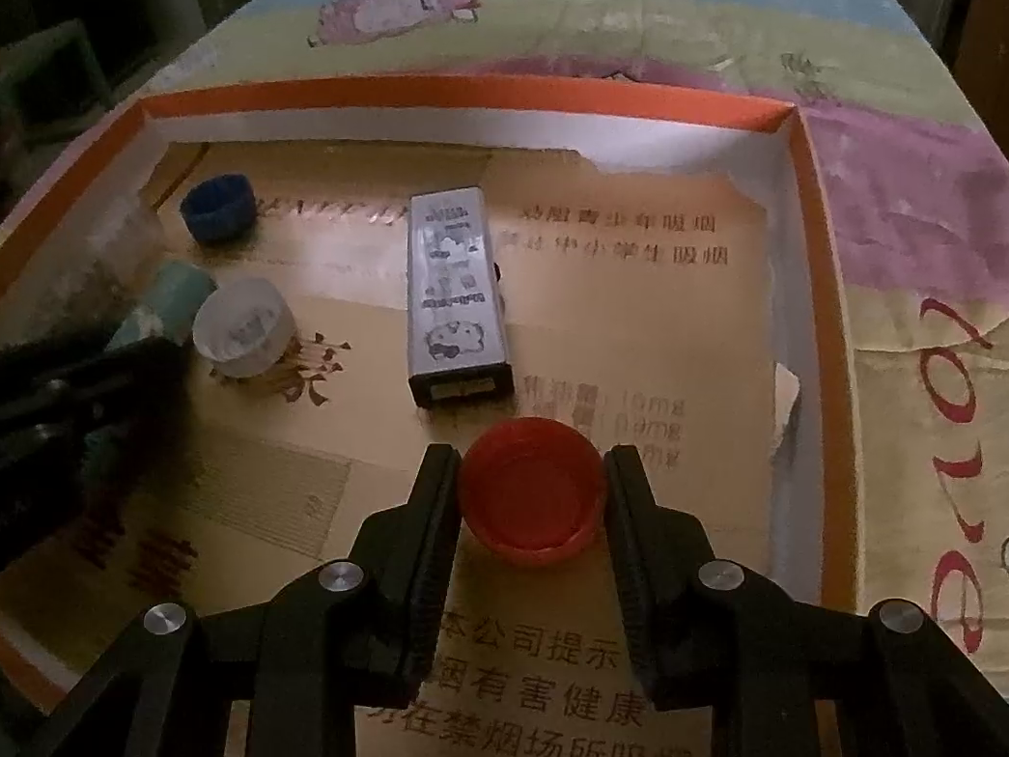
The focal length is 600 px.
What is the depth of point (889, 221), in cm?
19.3
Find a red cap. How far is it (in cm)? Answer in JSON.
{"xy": [531, 502], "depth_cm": 11.3}
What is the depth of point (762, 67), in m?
0.27
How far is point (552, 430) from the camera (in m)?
0.12
